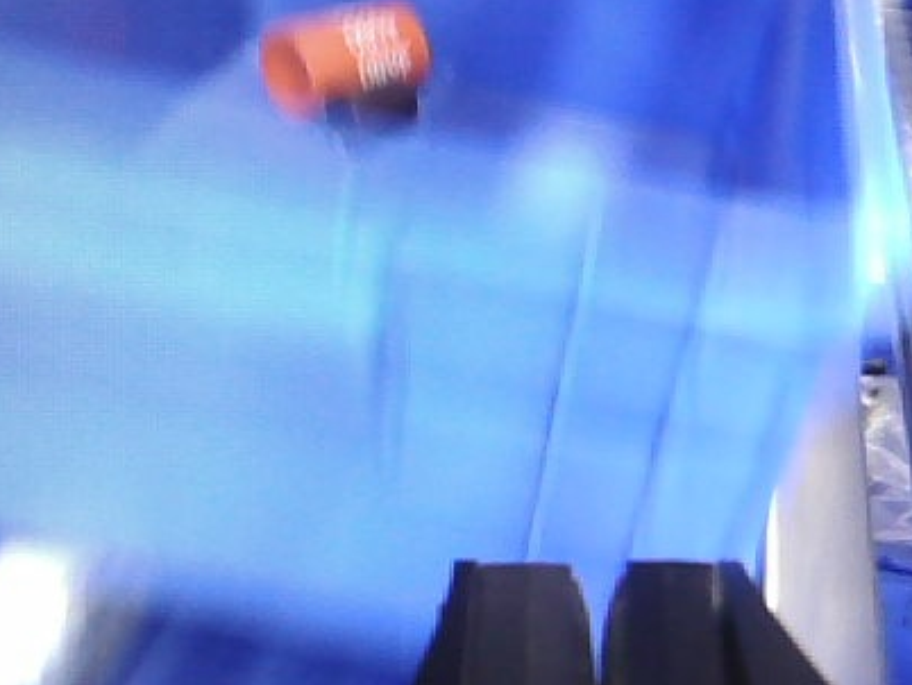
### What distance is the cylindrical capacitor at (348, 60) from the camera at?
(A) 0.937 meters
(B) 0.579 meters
B

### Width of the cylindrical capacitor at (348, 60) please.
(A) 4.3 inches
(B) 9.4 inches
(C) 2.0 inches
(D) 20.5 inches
C

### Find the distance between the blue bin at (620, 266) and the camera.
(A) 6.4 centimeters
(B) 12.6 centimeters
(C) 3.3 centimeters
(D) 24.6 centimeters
D

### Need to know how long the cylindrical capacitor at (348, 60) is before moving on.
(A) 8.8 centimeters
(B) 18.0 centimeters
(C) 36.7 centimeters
A

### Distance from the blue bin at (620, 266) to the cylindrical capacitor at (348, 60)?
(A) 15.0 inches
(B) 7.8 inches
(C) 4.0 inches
A

